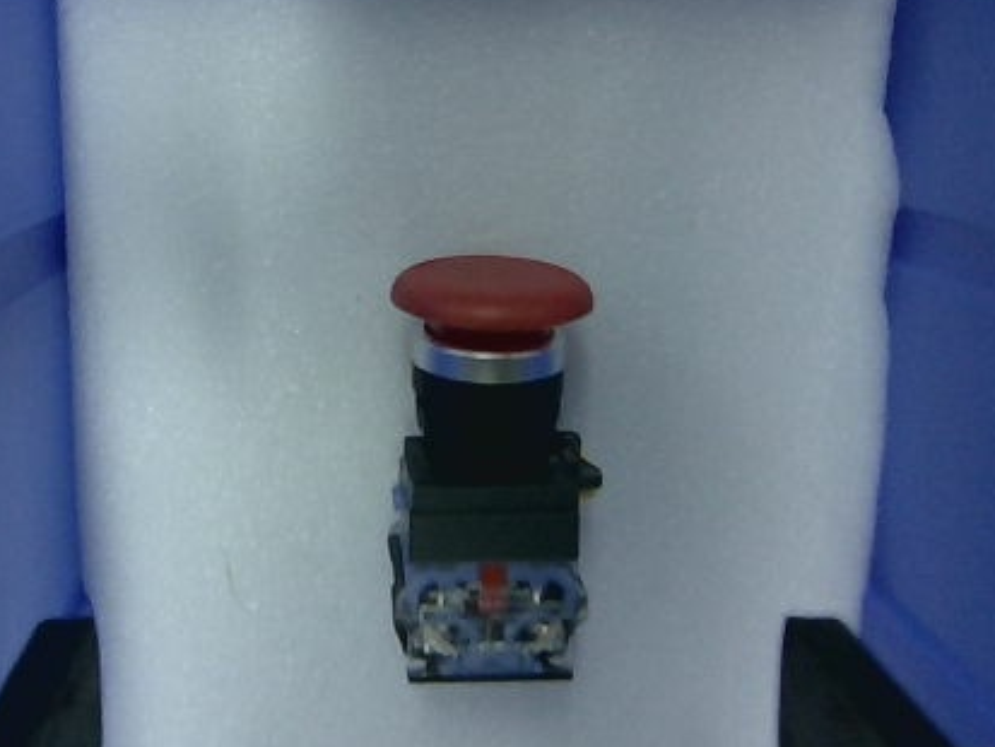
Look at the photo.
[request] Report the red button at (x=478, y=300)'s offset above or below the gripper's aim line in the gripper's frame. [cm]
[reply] 4.1 cm up
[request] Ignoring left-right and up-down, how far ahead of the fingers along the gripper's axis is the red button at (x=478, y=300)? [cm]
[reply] 4.8 cm
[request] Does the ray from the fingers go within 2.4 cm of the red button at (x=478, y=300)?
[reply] No
